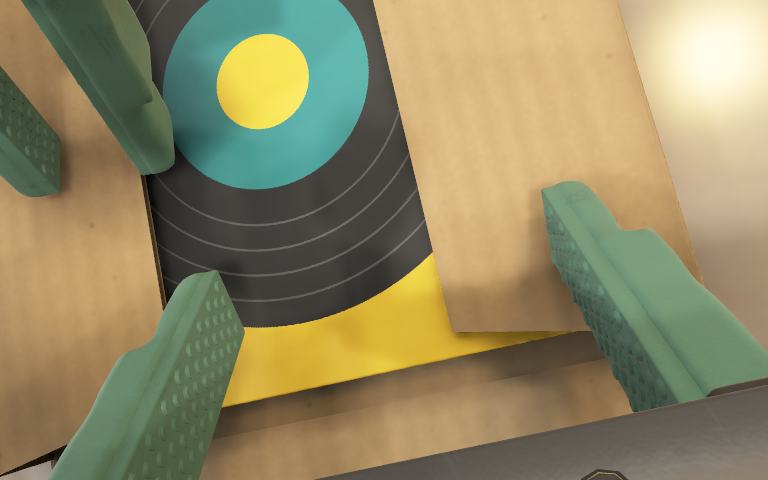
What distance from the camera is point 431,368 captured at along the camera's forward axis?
17.5cm

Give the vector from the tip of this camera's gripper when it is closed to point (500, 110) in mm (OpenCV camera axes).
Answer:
(30, -40, 8)

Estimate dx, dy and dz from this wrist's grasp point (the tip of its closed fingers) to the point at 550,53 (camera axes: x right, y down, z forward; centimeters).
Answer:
(4.2, -5.4, 0.4)

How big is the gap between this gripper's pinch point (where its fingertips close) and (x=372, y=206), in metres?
0.026

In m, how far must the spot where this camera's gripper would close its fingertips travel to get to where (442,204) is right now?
0.025

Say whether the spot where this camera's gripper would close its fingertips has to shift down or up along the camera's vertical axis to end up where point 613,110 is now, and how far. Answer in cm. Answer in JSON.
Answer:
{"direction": "up", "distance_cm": 3.8}

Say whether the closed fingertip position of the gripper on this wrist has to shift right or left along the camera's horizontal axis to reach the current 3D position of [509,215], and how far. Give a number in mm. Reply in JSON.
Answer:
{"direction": "right", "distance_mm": 32}

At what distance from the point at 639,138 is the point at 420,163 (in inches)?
2.19

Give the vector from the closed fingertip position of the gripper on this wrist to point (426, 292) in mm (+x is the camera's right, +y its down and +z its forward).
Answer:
(11, 9, 15)

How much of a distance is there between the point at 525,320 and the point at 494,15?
8.1 centimetres

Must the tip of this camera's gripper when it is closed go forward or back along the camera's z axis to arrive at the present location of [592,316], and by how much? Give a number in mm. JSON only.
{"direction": "back", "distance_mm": 33}

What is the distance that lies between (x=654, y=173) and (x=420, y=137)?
0.060m

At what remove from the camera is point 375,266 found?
6.76 inches

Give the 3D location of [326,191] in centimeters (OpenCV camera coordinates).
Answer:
(-1.7, -1.4, 17.7)

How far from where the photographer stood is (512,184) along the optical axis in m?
0.159

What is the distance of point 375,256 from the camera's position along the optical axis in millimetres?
172

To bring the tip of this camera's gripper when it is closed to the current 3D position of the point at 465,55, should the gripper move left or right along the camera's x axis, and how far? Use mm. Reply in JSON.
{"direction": "right", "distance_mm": 22}

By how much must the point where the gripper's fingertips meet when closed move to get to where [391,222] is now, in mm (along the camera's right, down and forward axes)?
(2, -11, 20)

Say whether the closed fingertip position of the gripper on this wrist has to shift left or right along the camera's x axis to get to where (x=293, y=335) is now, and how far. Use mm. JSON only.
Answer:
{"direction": "left", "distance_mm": 26}

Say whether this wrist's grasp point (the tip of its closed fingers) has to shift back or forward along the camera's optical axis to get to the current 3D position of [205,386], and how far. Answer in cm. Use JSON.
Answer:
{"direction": "back", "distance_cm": 2.3}
